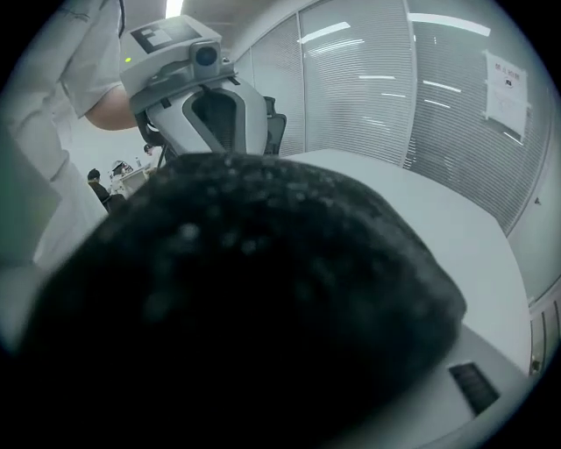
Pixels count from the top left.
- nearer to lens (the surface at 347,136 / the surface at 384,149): The surface at 384,149.
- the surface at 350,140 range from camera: 41 in.
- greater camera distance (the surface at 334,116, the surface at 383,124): The surface at 334,116.
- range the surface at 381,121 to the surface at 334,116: 18 in.
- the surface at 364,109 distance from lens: 31 in.
